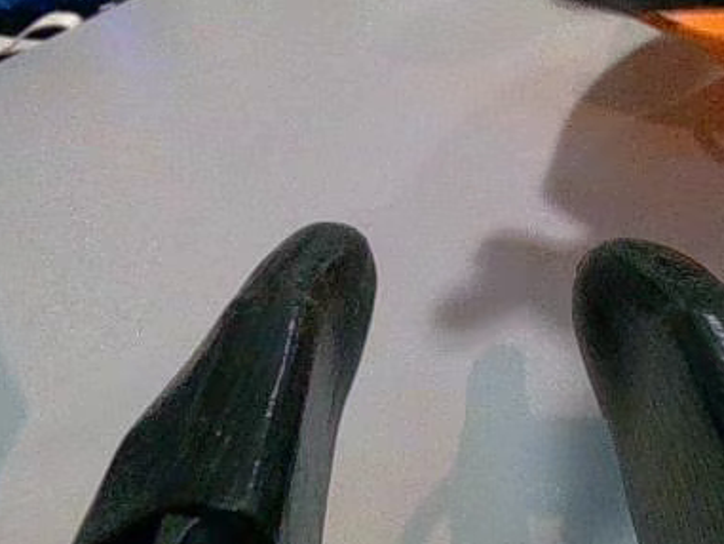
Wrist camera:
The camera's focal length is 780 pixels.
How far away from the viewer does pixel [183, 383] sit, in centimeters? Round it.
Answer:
7 cm
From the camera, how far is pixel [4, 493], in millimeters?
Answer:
243 mm
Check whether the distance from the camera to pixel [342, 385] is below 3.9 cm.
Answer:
no
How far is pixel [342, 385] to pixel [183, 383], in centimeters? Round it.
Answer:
3 cm
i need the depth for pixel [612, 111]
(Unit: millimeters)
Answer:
305 mm
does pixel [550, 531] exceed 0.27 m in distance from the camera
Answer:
no
